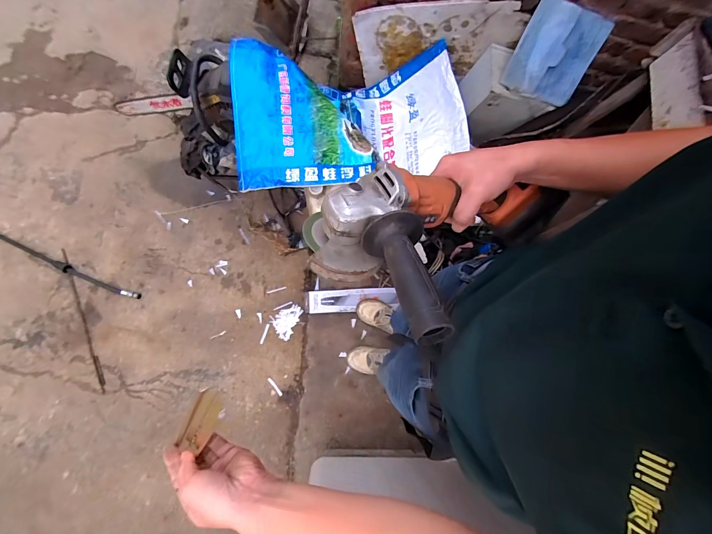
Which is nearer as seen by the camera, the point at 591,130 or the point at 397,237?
the point at 397,237

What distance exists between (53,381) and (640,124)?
2.430 metres

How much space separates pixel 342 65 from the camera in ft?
4.544

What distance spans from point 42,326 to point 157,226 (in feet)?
2.172

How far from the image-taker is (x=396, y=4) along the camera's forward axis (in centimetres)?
109.1

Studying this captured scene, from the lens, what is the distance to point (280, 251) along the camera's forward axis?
5.028ft

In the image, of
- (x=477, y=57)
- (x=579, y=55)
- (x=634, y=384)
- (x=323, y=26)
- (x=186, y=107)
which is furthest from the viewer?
(x=323, y=26)

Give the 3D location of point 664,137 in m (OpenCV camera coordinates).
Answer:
(0.336, -0.141, 0.356)

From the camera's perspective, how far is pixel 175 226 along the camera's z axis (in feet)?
5.412

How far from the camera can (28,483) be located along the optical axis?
4.410 feet

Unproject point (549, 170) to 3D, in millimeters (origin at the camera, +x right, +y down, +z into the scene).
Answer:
(224, -112, 379)

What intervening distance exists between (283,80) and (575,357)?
1217mm

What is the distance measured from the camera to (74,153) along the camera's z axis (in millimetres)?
1740

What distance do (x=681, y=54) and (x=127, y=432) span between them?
225.7 centimetres

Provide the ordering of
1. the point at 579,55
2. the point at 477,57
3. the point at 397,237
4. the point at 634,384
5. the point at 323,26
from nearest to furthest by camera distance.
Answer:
the point at 634,384
the point at 397,237
the point at 579,55
the point at 477,57
the point at 323,26

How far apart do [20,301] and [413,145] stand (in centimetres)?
191.3

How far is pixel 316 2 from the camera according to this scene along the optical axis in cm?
198.6

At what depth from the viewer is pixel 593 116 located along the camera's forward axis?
1104mm

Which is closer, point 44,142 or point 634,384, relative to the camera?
point 634,384

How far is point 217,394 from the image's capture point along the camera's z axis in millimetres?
1400

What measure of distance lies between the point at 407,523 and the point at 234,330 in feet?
4.315

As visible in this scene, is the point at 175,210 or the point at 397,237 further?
the point at 175,210

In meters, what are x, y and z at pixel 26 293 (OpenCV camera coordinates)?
(-1.544, 0.124, 1.529)
